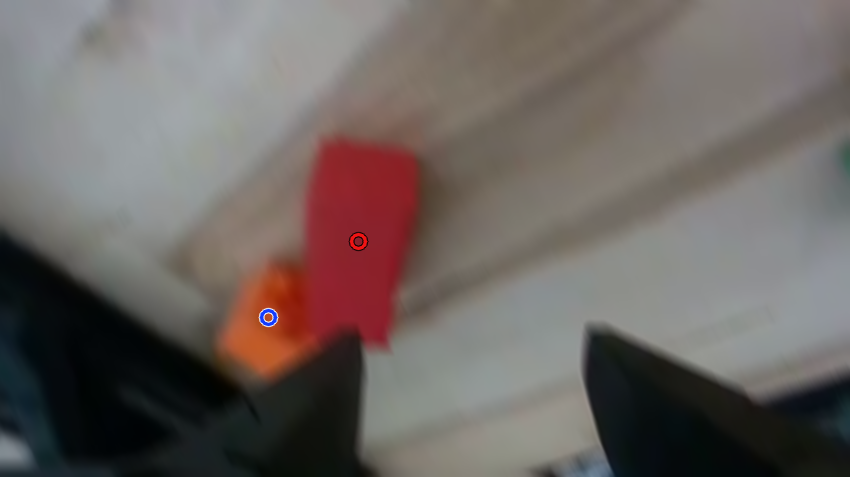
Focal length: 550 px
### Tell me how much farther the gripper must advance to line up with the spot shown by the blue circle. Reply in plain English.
The approach-axis offset between the TCP and the spot shown by the blue circle is 75 mm.

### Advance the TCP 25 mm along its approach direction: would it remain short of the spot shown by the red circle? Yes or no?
Yes.

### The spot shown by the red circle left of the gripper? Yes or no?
Yes.

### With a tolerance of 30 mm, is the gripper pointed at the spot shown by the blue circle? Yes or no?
No.

